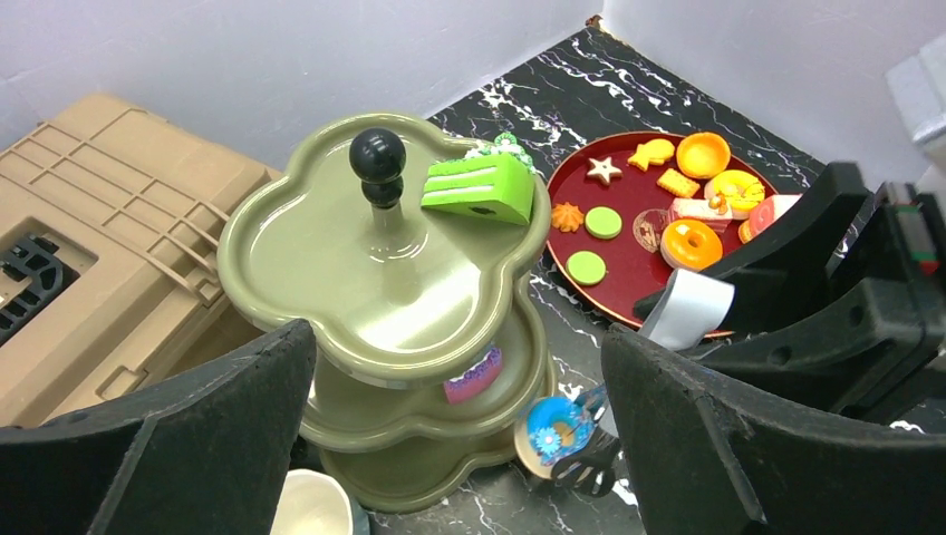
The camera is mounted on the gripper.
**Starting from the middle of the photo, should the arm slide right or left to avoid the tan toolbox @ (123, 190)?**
right

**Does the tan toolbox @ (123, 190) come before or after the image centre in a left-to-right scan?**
before

